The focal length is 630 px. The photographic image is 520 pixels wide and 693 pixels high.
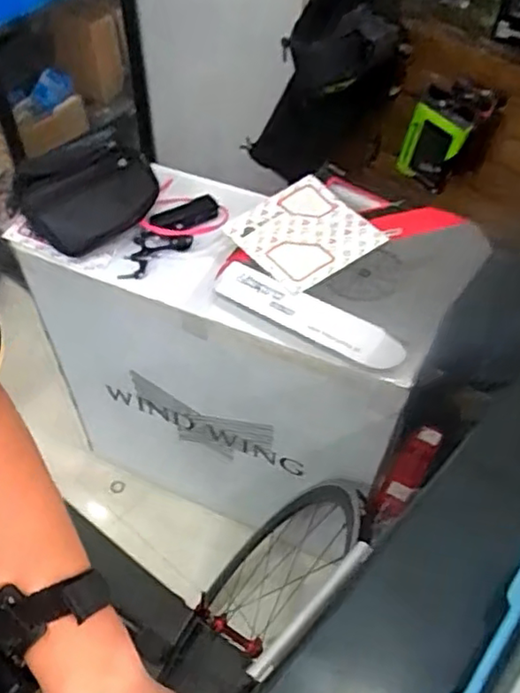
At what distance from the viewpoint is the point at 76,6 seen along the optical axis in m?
1.455

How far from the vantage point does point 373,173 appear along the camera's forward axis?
4.791ft

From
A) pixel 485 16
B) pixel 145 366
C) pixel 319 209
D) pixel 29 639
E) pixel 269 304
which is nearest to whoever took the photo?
pixel 29 639

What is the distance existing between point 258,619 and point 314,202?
2.233 ft

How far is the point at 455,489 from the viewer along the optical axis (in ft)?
1.801

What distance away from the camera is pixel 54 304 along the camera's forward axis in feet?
3.730

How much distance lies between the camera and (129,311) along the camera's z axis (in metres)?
1.029

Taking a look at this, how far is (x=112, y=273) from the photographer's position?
0.981 metres

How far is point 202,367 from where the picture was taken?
3.455 feet

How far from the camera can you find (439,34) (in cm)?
121.3

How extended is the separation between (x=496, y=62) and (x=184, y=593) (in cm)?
114.4

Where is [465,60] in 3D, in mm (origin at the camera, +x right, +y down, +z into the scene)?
(342, -475, 1207)

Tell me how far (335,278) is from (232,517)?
0.778 m

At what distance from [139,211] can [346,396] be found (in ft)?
1.445

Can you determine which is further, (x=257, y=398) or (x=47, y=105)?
(x=47, y=105)

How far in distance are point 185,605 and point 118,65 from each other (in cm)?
128.4

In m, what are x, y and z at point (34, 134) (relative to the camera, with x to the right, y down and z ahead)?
(-0.524, -0.480, 1.490)

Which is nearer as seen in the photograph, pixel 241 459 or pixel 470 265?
pixel 470 265

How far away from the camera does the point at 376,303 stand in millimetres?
909

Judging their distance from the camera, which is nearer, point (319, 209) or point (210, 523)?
point (319, 209)

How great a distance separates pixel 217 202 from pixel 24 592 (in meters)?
0.840

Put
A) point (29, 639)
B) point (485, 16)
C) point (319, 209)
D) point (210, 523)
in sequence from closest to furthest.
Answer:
point (29, 639), point (319, 209), point (485, 16), point (210, 523)

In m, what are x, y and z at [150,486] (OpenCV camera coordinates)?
(-0.275, 0.350, 1.526)
